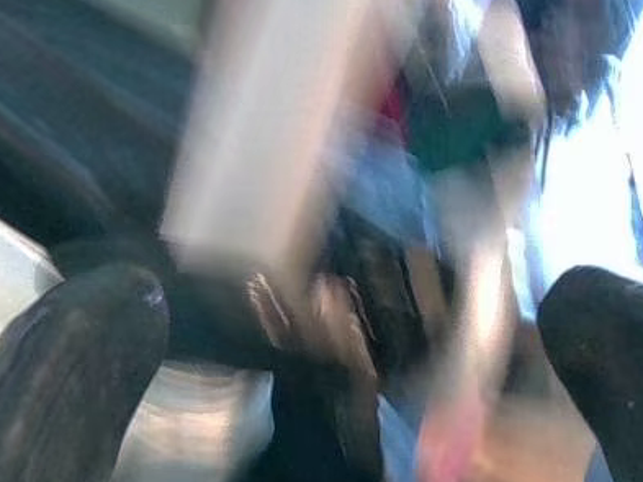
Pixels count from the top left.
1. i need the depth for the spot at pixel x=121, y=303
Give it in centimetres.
The estimated depth of the spot at pixel x=121, y=303 from the camera is 8.5 cm.
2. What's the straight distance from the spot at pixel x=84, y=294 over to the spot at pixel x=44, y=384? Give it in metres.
The 3D distance between the spot at pixel x=84, y=294 and the spot at pixel x=44, y=384 comes to 0.018 m.
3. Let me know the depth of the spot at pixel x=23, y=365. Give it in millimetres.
In this image, the depth of the spot at pixel x=23, y=365 is roughly 65 mm.
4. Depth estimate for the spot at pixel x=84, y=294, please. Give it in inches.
The distance from the camera to the spot at pixel x=84, y=294 is 3.1 in.
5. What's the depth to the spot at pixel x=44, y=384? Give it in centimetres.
In this image, the depth of the spot at pixel x=44, y=384 is roughly 6.4 cm.
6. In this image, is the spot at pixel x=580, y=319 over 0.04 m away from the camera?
yes
